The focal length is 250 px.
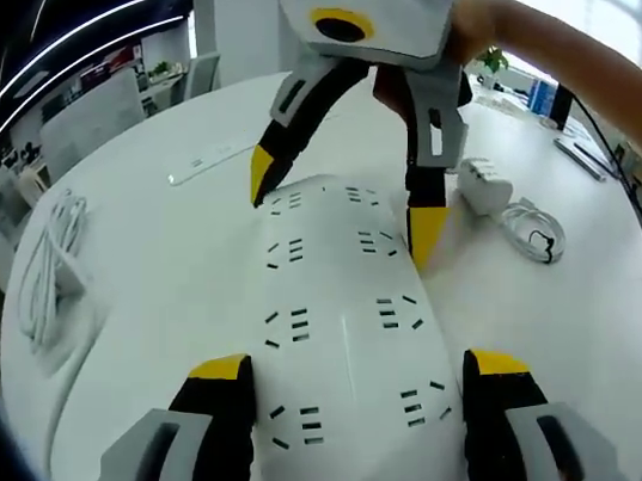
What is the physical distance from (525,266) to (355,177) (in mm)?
178

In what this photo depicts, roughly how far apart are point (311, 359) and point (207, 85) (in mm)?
1750

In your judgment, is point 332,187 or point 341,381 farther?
point 332,187

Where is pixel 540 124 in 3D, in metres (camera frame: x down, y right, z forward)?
(-0.343, 0.621, 0.463)

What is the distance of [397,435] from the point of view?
0.218ft

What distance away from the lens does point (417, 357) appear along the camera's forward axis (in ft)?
0.305

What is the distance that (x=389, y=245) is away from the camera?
0.474 ft

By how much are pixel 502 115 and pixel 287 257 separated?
2.169ft

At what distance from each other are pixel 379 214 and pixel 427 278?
0.176ft

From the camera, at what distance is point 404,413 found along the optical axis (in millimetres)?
72

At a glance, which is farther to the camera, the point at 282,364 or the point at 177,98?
the point at 177,98

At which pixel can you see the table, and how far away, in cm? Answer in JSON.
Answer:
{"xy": [175, 287], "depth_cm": 16.3}

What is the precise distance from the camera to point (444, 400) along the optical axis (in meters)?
0.076

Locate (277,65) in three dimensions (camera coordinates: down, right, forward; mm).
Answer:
(-1828, -511, 2168)

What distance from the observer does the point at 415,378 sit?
84 mm

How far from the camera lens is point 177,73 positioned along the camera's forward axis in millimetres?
3199

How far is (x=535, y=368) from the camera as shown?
98mm

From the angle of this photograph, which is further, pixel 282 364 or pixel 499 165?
pixel 499 165
